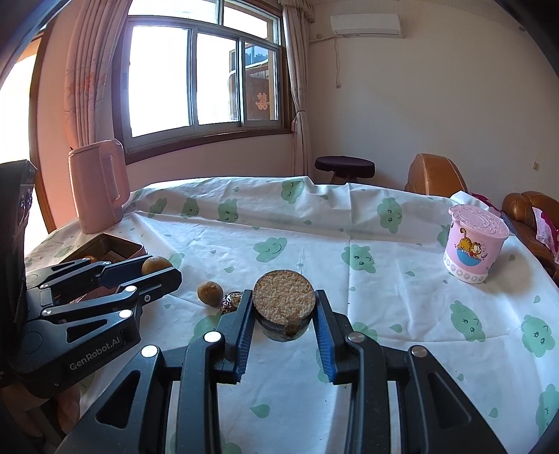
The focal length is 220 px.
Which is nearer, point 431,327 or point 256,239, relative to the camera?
point 431,327

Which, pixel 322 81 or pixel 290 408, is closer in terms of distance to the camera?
pixel 290 408

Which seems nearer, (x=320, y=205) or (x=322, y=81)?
(x=320, y=205)

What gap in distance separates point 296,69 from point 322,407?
246.4cm

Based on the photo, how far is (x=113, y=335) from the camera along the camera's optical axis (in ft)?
0.229

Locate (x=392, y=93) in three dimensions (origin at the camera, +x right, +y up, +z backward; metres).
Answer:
(1.157, 1.541, -1.634)

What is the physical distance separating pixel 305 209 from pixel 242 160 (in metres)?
1.559

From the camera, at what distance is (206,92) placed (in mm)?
1305

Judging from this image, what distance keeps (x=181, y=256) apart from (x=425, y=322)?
12.53 inches

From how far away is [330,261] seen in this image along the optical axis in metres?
0.272

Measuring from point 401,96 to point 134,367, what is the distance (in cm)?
254.0

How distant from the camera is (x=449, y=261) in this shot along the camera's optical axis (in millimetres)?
239

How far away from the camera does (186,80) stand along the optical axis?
43.91 inches

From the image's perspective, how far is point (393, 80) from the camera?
154.7cm

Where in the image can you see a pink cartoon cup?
(475, 241)

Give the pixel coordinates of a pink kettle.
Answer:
[98, 189]

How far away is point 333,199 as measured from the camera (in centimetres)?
35.1

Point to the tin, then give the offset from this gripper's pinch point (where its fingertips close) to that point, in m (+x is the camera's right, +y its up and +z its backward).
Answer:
[119,244], offset (-0.255, 0.030, -0.135)

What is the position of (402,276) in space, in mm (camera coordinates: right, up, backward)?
(152, -46, -238)

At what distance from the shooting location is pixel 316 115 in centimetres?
219.0

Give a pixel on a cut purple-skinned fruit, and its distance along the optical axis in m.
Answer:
(284, 297), 0.105 m
